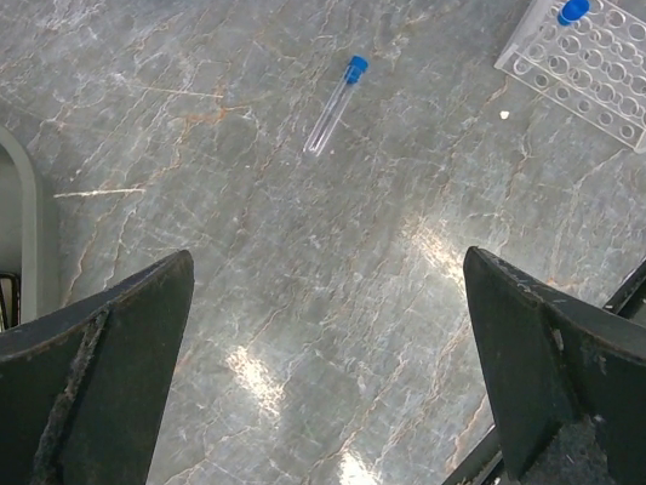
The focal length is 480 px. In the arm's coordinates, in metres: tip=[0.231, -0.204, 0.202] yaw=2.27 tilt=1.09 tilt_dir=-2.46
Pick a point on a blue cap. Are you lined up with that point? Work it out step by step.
Blue cap: pixel (573, 11)
Where the gripper would land if lowered vertically: (324, 285)
Offset right in the picture ≈ 0.151 m
Offset up in the picture ≈ 0.161 m
Picture right, in the arm's axes = (cos(yaw), sin(yaw)) = (cos(2.27), sin(2.27)) = (-0.644, 0.765)
Picture up, in the arm's axes = (-sin(yaw), cos(yaw)) = (-0.765, -0.644)
Move = offset right × picture right + offset up × picture up = 0.151 × (-0.644, 0.765) + 0.161 × (-0.765, -0.644) = (-0.220, 0.012) m
Goal = tip + move = (0.231, -0.204) + (-0.220, 0.012) = (0.011, -0.192) m
Length of the move = √((-0.220)² + 0.012²) = 0.220 m
Lined up (within 0.02 m)? 0.220 ≥ 0.02, so no
